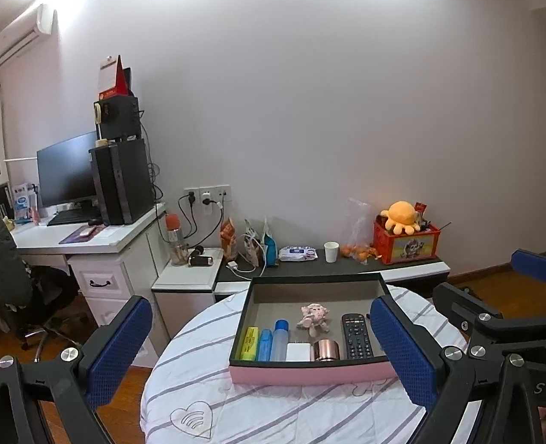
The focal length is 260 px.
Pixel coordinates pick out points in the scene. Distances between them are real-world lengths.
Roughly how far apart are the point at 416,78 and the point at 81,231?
1.92m

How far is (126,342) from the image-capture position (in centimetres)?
8.1

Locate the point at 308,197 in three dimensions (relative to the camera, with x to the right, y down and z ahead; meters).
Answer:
(0.187, -0.126, 1.363)

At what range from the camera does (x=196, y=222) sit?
1394 millimetres

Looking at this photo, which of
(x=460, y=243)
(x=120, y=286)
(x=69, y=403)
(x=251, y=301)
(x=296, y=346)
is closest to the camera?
(x=69, y=403)

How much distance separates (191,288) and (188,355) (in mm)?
727

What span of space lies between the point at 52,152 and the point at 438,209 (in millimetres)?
2333

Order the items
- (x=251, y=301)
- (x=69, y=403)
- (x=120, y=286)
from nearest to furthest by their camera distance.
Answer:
(x=69, y=403), (x=251, y=301), (x=120, y=286)

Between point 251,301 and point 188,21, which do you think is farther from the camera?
point 188,21

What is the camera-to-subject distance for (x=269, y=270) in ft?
4.16

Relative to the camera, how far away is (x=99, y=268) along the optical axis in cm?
89.0

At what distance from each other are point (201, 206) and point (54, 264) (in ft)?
2.71

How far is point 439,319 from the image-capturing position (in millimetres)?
437

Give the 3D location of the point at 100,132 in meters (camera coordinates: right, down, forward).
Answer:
(-0.770, -0.406, 0.952)

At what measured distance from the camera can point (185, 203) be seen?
136.1 cm

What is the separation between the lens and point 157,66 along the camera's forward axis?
3.699 feet

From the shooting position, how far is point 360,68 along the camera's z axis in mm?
1149

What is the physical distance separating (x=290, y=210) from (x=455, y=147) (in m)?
1.09

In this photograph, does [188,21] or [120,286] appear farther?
[188,21]

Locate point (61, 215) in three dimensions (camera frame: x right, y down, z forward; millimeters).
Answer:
(-1279, -40, 1228)

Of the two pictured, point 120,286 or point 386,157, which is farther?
point 386,157

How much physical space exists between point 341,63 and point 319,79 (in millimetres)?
153

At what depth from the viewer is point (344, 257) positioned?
1346 mm
